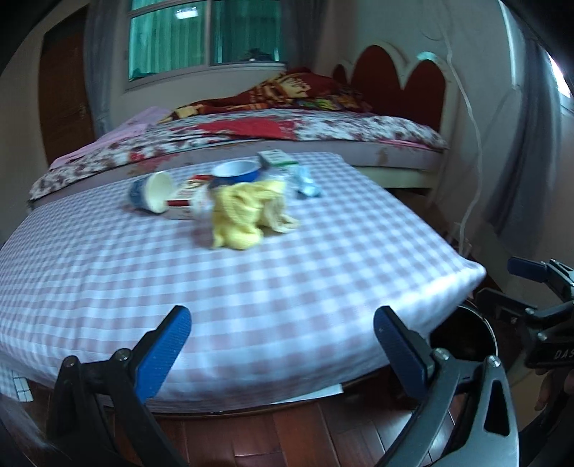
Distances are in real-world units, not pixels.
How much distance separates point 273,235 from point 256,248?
3.5 centimetres

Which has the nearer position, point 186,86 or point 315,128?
point 315,128

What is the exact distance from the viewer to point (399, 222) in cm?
30.9

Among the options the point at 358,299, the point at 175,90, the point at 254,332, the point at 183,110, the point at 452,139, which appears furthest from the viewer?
the point at 175,90

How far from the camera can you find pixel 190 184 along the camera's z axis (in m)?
0.353

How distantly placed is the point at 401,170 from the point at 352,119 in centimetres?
31.0

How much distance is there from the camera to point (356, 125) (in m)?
0.685

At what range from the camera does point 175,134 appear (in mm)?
566

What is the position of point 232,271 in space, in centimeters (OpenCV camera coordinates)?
(-5.3, 2.8, 23.7)

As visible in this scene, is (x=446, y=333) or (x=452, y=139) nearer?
(x=446, y=333)

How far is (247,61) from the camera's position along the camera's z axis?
4.967 ft

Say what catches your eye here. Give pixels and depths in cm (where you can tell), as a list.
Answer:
- red patterned blanket [287, 122]: 64.7 cm
- crumpled yellow cloth [247, 213]: 23.8 cm
- checkered table [250, 287]: 22.0 cm
- blue-rimmed bowl [237, 170]
- clear wrapper [305, 181]
- small box [276, 158]: 43.6 cm

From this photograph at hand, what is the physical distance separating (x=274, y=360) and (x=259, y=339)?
2.3 centimetres

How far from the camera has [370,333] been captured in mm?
184

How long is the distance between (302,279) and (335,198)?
0.656ft

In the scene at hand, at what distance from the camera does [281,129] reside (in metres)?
0.625

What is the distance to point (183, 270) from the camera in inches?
9.38

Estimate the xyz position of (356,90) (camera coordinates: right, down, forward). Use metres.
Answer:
(0.569, -1.156, 1.271)
